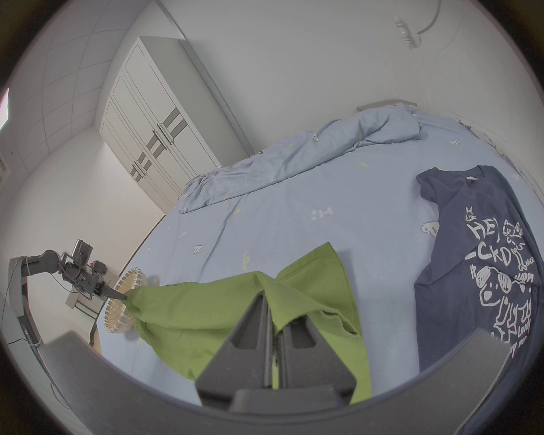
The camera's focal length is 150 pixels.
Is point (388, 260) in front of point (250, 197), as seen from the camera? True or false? True.
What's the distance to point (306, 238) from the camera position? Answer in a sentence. I'd estimate 11.4 inches.
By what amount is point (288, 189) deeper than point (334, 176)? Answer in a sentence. Point (288, 189) is 2.4 inches farther back.
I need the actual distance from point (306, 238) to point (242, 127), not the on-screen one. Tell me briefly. Roughly 60.3 inches.
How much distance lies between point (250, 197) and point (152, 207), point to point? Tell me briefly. Around 135.7 inches, point to point.
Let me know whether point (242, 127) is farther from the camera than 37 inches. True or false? True.
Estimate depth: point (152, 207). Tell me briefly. Looks like 109.2 inches.
